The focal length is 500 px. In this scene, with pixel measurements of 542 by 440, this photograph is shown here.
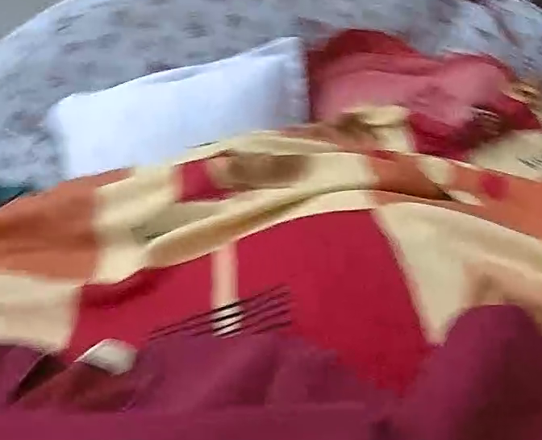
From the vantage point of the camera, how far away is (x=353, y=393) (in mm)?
232

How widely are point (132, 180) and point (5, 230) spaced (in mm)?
145

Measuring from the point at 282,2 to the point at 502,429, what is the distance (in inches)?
31.11

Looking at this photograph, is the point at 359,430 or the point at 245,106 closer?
the point at 359,430

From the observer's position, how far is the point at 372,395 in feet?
0.766

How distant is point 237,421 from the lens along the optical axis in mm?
188

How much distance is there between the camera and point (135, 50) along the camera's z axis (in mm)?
806

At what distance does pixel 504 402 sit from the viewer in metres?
0.176

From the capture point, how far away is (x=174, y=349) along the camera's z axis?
294mm

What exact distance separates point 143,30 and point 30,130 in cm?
26.8

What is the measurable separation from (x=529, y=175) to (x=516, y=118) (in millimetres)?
116

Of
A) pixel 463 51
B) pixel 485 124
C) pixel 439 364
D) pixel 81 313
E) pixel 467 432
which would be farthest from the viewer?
pixel 463 51

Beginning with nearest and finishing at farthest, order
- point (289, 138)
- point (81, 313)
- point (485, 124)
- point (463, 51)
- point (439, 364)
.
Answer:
1. point (439, 364)
2. point (81, 313)
3. point (289, 138)
4. point (485, 124)
5. point (463, 51)

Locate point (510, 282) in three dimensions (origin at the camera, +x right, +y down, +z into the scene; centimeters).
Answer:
(17.7, 4.0, 33.5)

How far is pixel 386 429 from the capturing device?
0.164 m

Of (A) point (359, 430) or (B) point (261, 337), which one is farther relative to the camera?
(B) point (261, 337)

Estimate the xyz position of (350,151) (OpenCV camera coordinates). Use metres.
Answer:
(0.078, -0.070, 0.485)

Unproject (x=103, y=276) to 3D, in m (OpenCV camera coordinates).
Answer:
(-0.149, 0.046, 0.424)

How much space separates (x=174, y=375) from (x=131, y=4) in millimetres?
739

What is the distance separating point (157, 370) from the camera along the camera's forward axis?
0.914 feet

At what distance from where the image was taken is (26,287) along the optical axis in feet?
1.314

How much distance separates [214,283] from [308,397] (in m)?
0.160

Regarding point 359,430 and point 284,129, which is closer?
point 359,430
